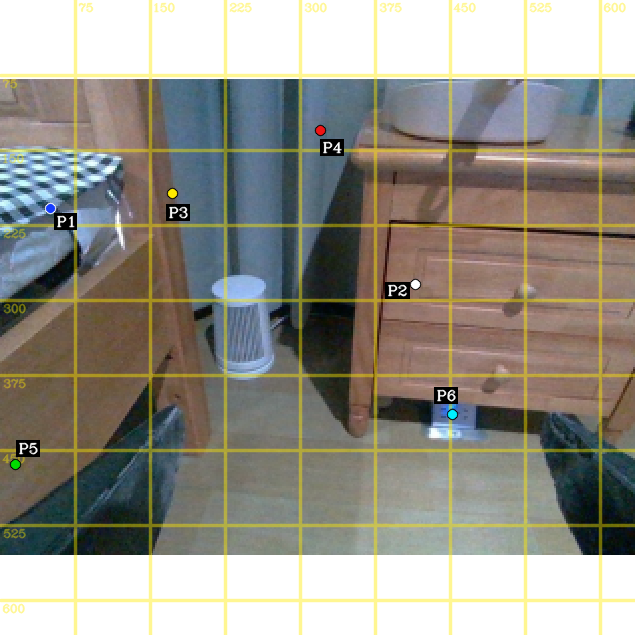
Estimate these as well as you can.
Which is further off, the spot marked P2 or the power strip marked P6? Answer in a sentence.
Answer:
The power strip marked P6 sits farther back.
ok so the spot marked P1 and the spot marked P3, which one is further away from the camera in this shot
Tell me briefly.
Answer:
Farther: the spot marked P3
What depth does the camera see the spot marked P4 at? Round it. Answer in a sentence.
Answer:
It's roughly 0.84 meters from the lens.
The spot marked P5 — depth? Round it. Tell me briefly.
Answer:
0.33 meters from the camera.
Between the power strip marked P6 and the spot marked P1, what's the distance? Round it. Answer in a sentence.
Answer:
That's roughly 0.70 meters.
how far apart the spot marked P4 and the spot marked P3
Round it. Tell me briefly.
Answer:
About 0.38 meters.
